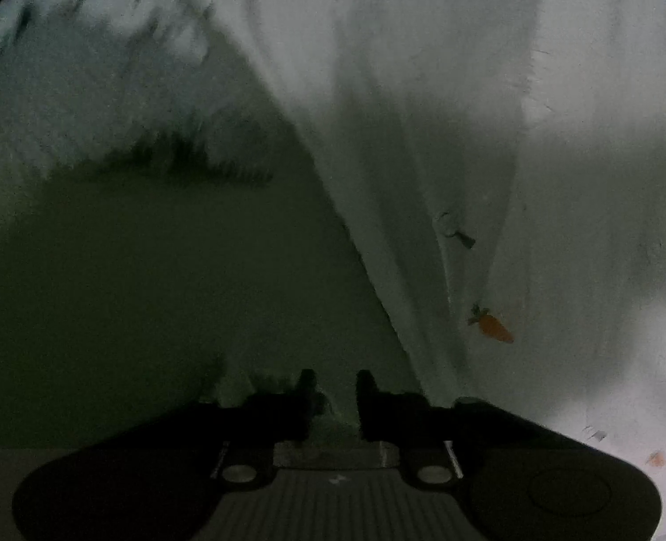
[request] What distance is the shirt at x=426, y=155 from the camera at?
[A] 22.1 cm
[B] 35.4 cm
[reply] [B]
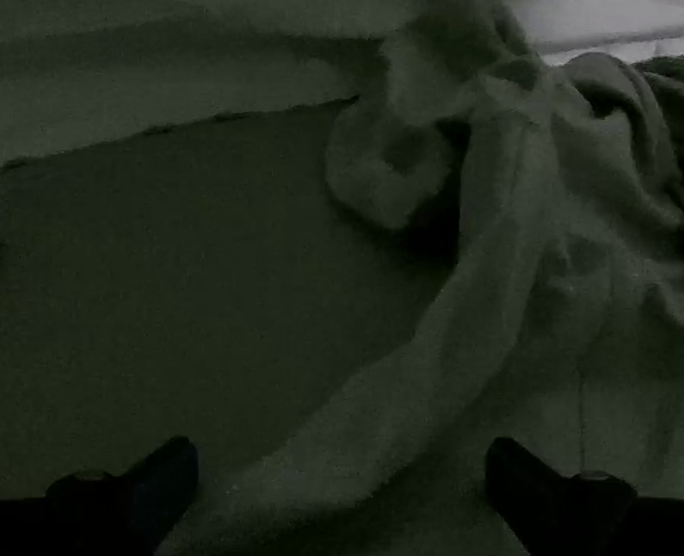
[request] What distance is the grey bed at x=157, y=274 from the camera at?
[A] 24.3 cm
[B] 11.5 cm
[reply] [A]
